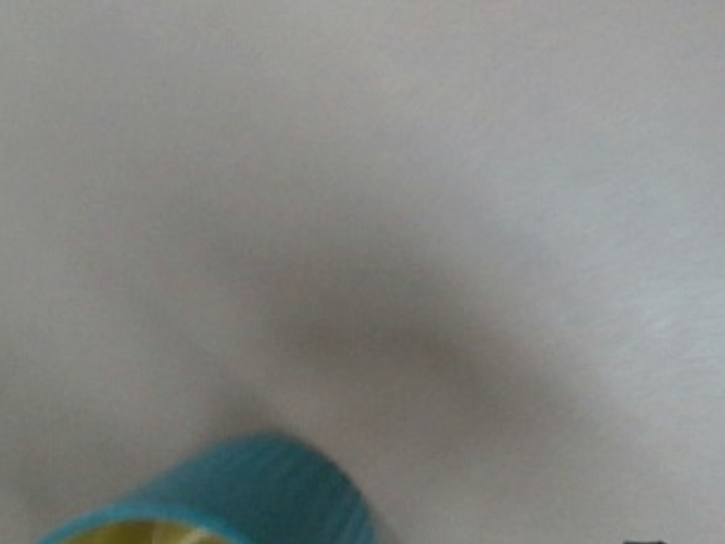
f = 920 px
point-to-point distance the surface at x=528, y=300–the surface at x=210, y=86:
4.9 inches
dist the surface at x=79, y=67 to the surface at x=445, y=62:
4.8 inches
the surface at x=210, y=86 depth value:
11.9 inches
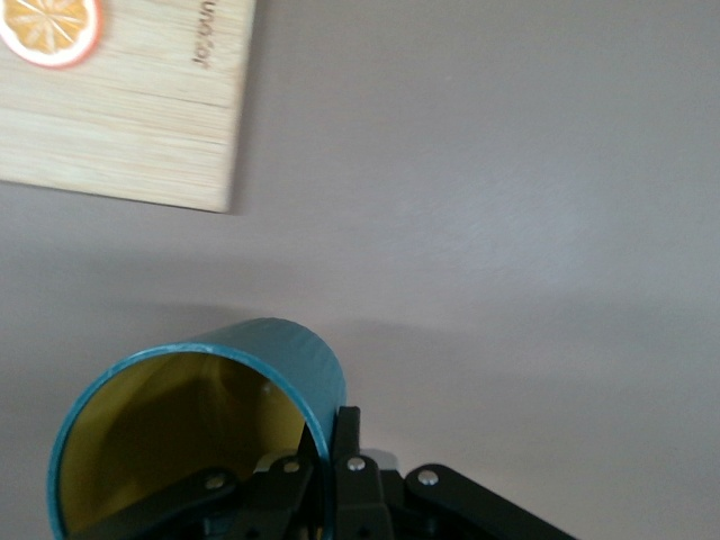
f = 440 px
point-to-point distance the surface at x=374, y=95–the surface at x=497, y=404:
9.1 inches
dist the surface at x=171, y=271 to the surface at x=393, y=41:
8.3 inches
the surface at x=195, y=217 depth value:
11.1 inches
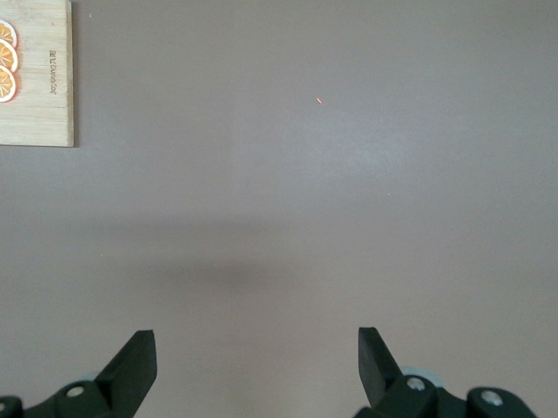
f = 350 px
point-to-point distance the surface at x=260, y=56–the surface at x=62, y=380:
26.7 inches
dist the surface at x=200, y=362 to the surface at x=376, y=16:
26.1 inches
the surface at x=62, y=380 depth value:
24.8 inches
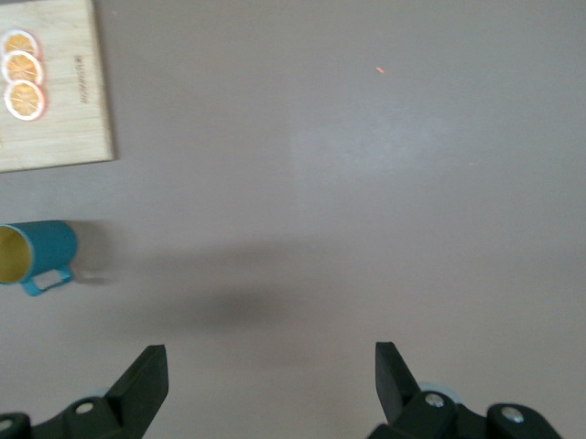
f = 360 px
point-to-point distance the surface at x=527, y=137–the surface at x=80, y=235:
27.6 inches
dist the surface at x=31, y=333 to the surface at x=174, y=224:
12.0 inches
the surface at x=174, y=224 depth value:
21.7 inches
